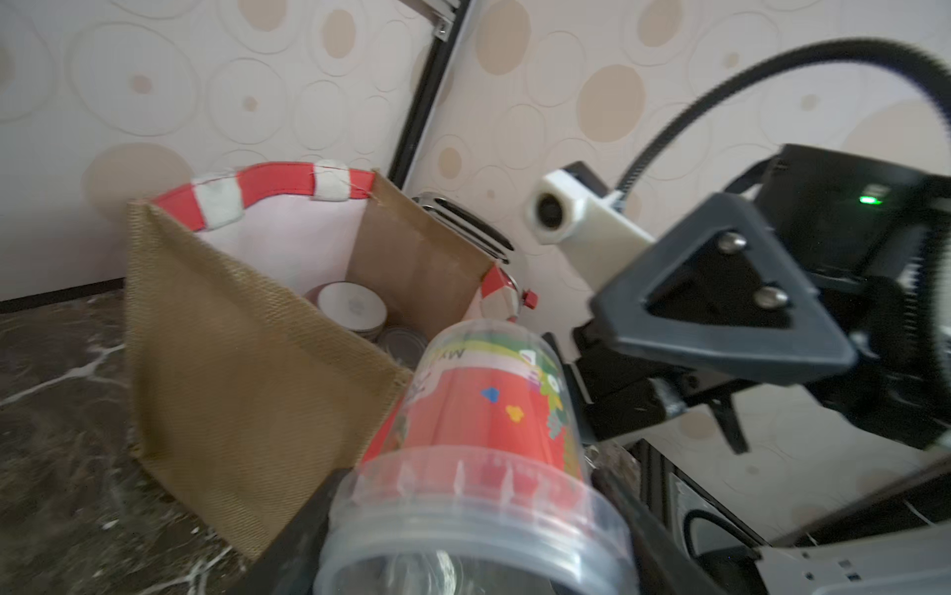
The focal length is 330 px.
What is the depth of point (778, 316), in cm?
10.7
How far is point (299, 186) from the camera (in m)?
0.318
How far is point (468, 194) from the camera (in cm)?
70.6
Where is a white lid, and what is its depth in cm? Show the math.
Location: (348, 302)
Edge pixels: (322, 288), (383, 323)
Apparent size = sqrt((383 - 322)^2 + (323 - 288)^2) = 70 px
Real size: about 8.3 cm
Distance = focal length * real size / apparent size = 330 * 8.3 / 70 = 39.1 cm
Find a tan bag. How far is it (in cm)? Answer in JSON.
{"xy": [265, 395], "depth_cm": 21.1}
